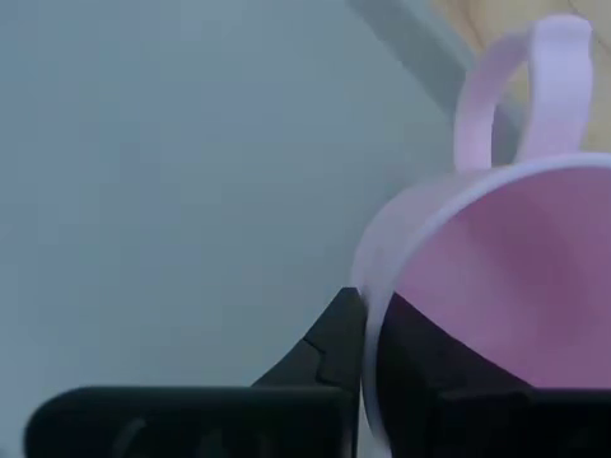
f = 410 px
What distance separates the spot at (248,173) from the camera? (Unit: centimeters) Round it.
22 cm
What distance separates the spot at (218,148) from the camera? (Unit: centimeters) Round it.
22 cm
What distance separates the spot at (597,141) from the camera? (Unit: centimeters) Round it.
23 cm
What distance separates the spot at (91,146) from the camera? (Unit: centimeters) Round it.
22 cm
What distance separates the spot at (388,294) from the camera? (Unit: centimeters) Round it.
8 cm
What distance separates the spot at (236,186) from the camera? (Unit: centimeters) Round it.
22 cm
